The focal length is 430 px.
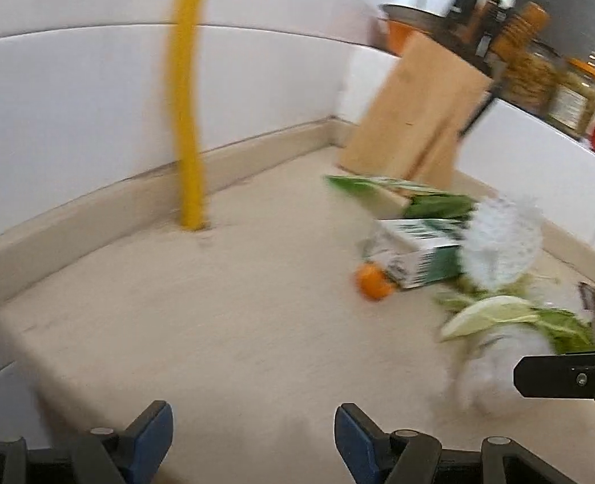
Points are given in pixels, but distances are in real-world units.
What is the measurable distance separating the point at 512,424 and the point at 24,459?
11.60 inches

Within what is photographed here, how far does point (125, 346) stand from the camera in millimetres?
232

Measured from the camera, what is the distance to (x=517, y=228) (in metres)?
0.354

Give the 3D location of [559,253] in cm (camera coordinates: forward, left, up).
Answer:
(54.6, -39.1, -0.1)

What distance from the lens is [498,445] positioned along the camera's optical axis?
0.085 meters

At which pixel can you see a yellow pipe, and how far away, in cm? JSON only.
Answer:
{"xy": [185, 104], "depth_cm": 31.5}

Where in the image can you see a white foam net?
(502,247)

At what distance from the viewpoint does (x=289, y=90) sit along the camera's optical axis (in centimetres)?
49.9

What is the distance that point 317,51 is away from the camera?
1.685 feet

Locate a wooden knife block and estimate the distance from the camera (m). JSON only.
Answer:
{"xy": [414, 119], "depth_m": 0.501}

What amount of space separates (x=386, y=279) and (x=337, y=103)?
378 mm

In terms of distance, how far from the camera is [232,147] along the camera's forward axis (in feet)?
1.415

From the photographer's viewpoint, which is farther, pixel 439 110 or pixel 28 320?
pixel 439 110

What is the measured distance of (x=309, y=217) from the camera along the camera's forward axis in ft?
1.392

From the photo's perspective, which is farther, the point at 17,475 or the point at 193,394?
the point at 193,394

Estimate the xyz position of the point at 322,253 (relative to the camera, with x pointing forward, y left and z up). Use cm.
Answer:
(37.4, -2.2, -1.0)

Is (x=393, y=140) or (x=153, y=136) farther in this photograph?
(x=393, y=140)

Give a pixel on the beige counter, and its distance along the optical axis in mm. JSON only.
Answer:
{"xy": [228, 327], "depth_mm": 269}

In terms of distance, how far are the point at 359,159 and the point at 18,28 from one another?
44.0cm

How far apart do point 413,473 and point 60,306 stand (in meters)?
0.246

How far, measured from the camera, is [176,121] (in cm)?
32.1
